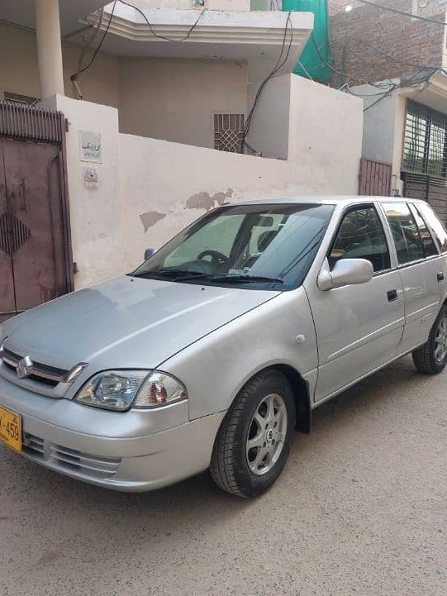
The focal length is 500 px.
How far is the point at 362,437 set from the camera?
11.2ft

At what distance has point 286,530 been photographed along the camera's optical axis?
2428 millimetres

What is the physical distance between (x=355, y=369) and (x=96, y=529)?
6.12ft

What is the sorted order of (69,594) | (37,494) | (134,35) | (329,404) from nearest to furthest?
(69,594) < (37,494) < (329,404) < (134,35)

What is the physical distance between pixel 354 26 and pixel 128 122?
743 centimetres

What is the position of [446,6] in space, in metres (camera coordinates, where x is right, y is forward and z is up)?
(7.17, 16.06, 9.37)

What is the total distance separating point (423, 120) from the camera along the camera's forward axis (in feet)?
44.4

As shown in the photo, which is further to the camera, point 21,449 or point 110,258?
point 110,258

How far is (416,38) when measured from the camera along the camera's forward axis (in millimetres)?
12295

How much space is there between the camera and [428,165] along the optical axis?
45.7 feet

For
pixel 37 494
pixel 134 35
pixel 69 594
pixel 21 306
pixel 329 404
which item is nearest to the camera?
pixel 69 594

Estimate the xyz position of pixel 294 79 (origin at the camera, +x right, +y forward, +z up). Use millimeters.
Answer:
(1295, 9119, 3965)

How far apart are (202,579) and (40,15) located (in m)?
6.35

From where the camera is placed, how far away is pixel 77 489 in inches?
109

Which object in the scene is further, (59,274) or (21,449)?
(59,274)

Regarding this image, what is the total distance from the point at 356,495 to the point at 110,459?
1.40m

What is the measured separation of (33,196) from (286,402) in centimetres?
431

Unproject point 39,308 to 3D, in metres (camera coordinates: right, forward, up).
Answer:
(-1.14, 3.12, -0.07)

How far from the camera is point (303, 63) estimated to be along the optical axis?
12.6 metres

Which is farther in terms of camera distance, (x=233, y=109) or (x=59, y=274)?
(x=233, y=109)

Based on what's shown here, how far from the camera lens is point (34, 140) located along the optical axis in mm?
5720

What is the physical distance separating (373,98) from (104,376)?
12497 millimetres

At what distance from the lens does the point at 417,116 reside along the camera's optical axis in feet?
43.5
